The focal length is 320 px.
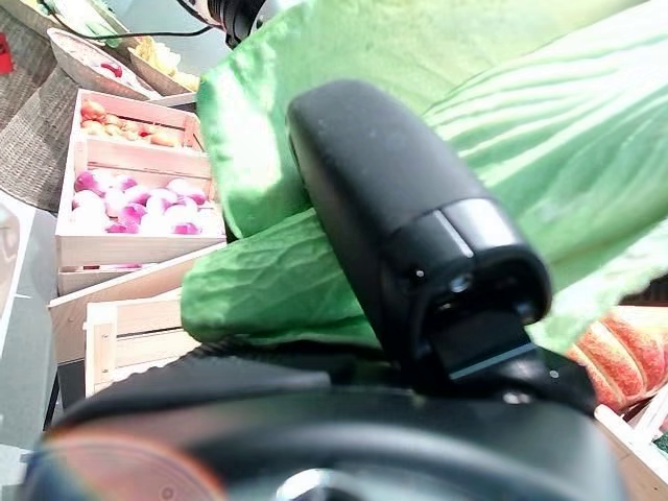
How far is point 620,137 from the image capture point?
94mm

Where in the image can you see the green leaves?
[491, 125]

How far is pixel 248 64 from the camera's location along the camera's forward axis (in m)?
0.12

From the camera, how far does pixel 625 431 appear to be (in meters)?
0.31

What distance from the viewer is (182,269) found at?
0.56 meters

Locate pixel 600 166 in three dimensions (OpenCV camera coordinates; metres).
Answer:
(0.081, -0.023, 0.094)

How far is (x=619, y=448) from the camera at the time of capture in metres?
0.30

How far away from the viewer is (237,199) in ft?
0.36

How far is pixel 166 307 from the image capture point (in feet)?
1.55

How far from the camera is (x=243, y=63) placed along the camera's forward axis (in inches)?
4.69

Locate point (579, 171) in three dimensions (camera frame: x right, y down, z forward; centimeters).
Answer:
(7.4, -2.2, 9.4)
